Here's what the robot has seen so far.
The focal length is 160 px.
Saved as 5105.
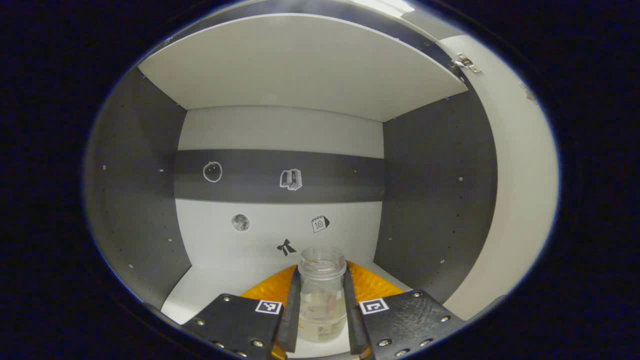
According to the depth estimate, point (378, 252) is 0.391 metres from the camera.
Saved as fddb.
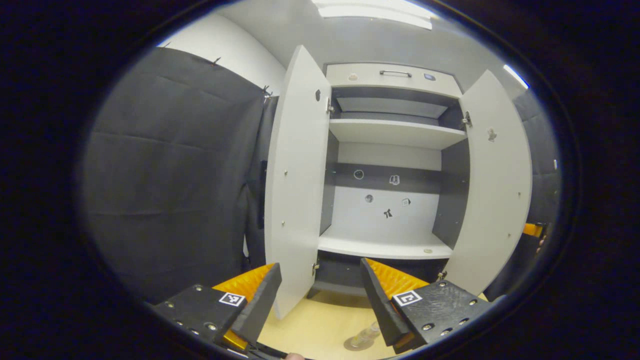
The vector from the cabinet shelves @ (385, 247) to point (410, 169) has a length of 0.416 metres.
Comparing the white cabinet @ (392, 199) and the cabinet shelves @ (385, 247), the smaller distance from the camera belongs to the cabinet shelves.
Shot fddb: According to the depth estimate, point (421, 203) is 0.645 metres from the camera.
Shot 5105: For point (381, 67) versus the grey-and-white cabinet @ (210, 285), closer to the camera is point (381, 67).
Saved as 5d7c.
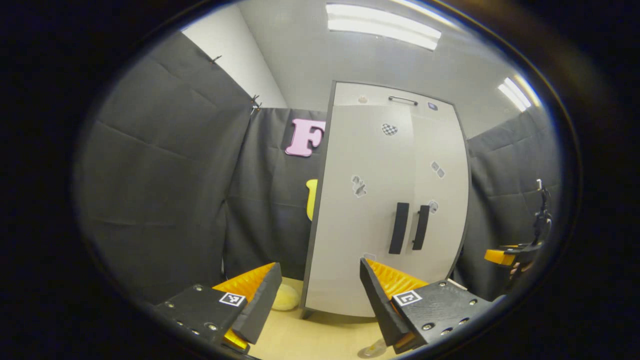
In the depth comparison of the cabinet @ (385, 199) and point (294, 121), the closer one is the cabinet @ (385, 199).
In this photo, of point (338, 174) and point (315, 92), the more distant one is point (315, 92).
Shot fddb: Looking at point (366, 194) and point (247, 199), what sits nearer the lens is point (366, 194).
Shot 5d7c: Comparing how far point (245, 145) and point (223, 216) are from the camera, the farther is point (245, 145).
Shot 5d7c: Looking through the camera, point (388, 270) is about 0.106 metres away.
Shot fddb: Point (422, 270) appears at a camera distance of 0.536 metres.
